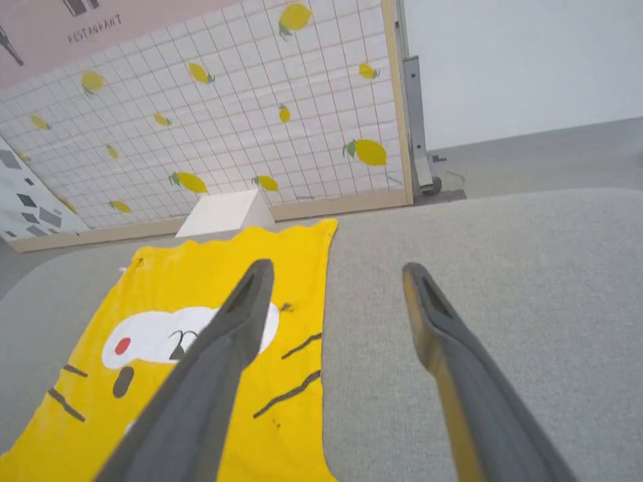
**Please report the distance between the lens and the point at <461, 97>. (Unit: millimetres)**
951 millimetres.

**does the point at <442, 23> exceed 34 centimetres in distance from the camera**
Yes.

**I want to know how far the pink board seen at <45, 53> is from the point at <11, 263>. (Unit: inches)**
44.6 inches.

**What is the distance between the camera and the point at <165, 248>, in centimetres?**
53.8 centimetres.

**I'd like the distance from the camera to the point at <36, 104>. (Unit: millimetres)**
949 millimetres.

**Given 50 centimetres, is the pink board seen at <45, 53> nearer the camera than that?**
No.

